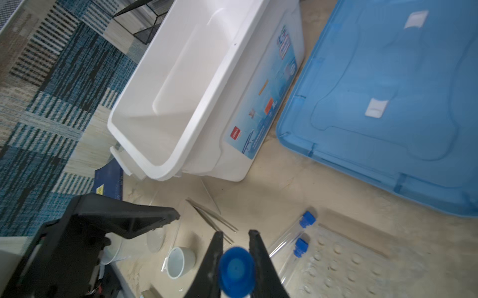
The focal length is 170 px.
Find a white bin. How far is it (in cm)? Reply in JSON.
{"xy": [236, 77], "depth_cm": 19.4}
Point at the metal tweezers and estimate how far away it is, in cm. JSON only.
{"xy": [205, 212], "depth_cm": 33.5}
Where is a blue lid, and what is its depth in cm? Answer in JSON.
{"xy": [381, 111], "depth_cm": 23.0}
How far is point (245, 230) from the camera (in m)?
0.282
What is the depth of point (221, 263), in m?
0.072
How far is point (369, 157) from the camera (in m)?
0.221
